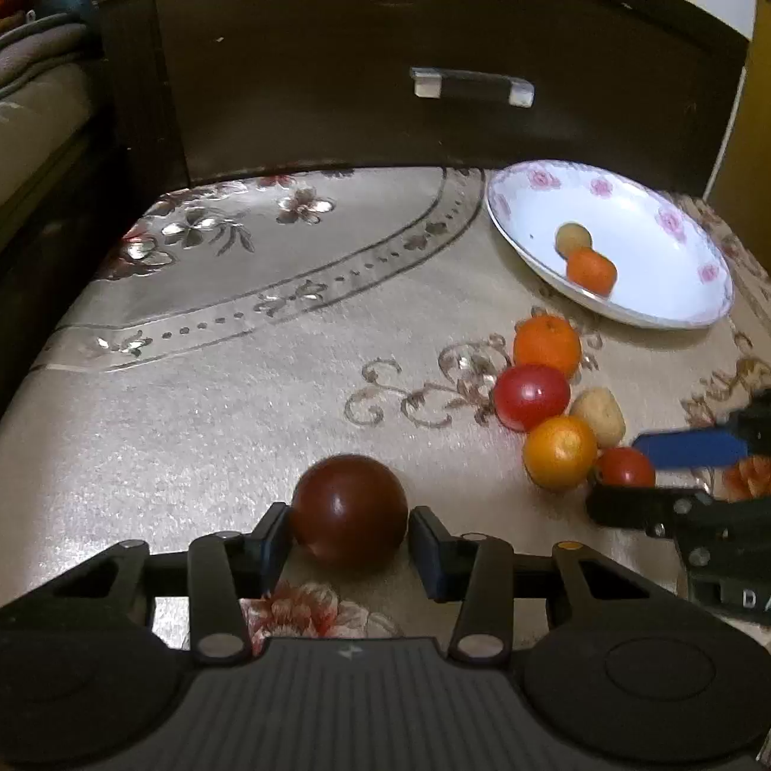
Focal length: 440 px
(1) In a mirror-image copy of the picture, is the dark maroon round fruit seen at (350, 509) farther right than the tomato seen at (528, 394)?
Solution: yes
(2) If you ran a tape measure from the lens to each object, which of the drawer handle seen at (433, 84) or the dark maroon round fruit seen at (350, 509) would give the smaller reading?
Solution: the dark maroon round fruit
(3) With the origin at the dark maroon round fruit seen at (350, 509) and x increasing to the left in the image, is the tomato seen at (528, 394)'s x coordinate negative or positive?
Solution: negative
